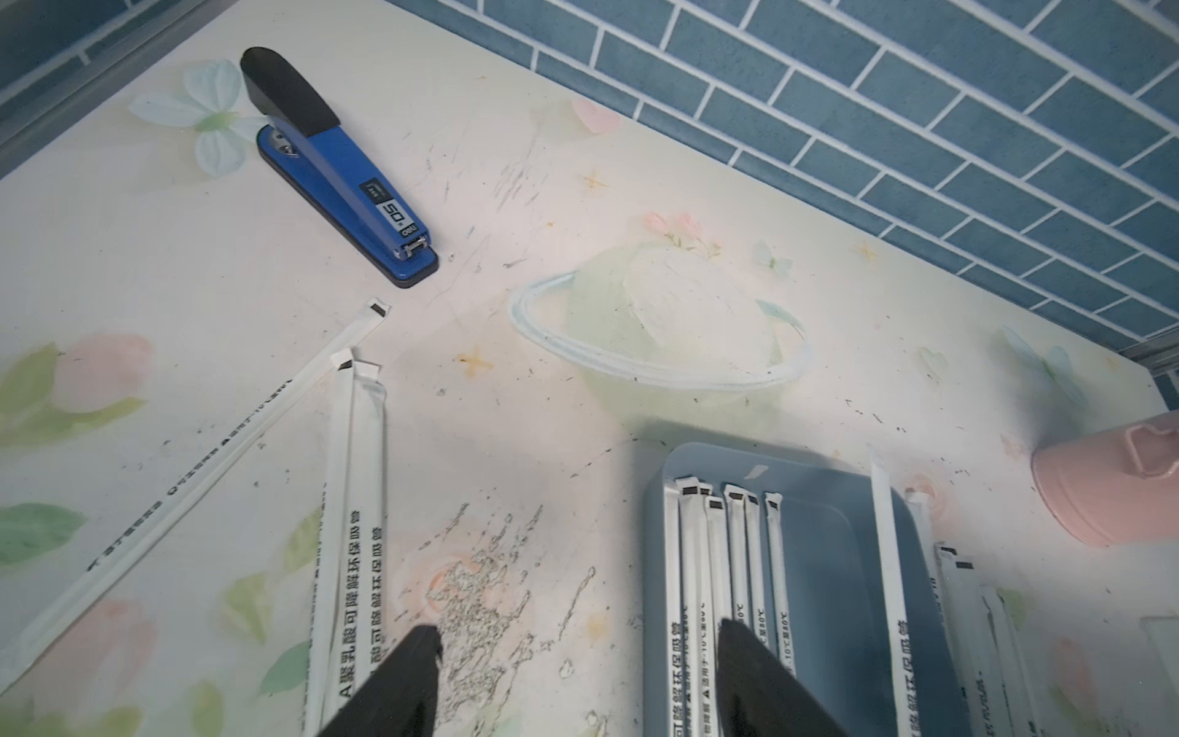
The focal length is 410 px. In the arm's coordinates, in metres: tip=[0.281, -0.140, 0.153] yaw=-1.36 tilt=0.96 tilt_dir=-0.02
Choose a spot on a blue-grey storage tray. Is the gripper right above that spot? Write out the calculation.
Blue-grey storage tray: pixel (829, 520)
Spot straight below the gripper: (491, 618)
Gap right in the image ≈ 0.240 m
Gap up in the image ≈ 0.059 m
Image right, in the arm's axes = (cos(yaw), sin(yaw)) = (cos(-1.36), sin(-1.36)) = (0.209, -0.978)
Image up, in the arm's axes = (-sin(yaw), cos(yaw)) = (0.978, 0.209)
Move = gap right × image right + gap up × image up = 0.240 × (0.209, -0.978) + 0.059 × (0.978, 0.209) = (0.108, -0.222) m
New position = tip + move = (0.281, -0.140) + (0.108, -0.222) = (0.389, -0.362) m
Length of the move = √(0.108² + (-0.222)²) = 0.247 m
Lined up (within 0.02 m)? 0.247 ≥ 0.02, so no
